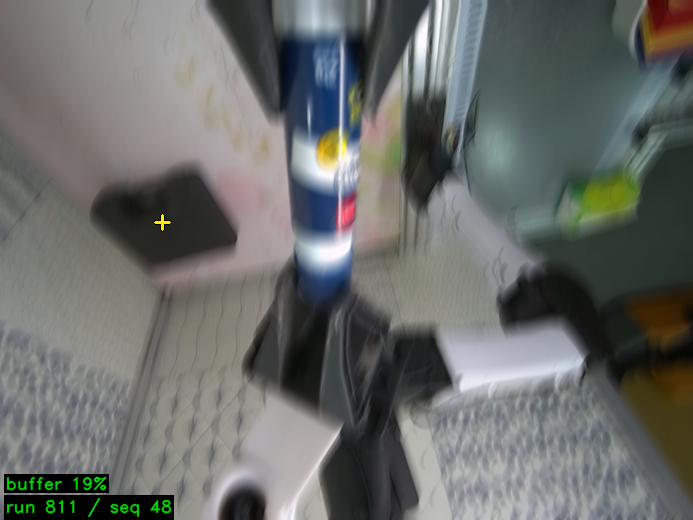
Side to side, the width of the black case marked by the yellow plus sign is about 0.240 m.
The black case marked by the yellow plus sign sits 0.608 m from the camera.
